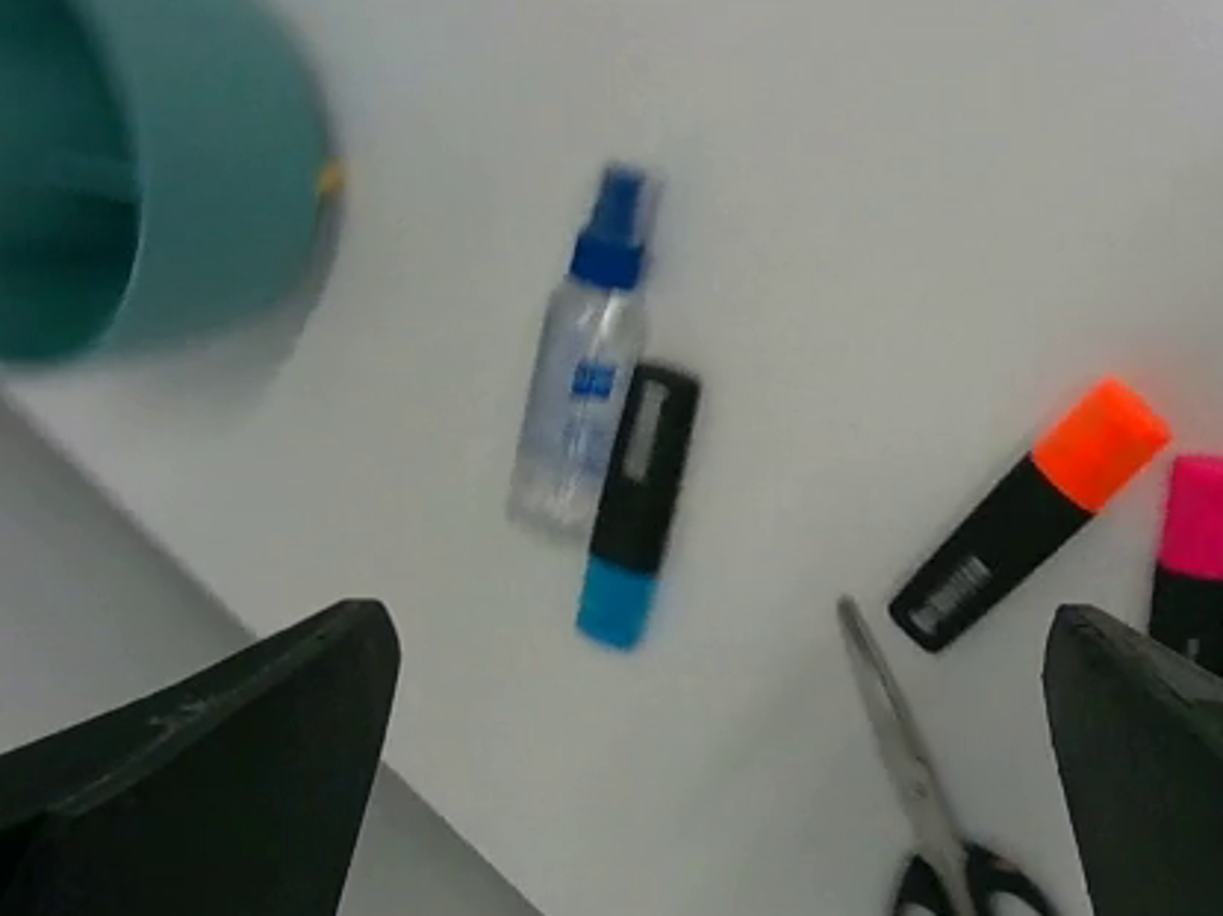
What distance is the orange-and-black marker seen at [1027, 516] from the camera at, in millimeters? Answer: roughly 345 millimeters
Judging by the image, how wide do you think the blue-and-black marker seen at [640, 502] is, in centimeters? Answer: roughly 2.5 centimeters
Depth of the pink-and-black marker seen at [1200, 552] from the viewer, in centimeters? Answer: roughly 32.6 centimeters
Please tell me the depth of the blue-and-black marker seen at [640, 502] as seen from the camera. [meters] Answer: roughly 0.397 meters
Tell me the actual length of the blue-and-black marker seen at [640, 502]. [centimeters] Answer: roughly 10.3 centimeters
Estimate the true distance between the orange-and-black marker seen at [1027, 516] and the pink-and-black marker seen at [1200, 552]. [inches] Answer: roughly 2.0 inches
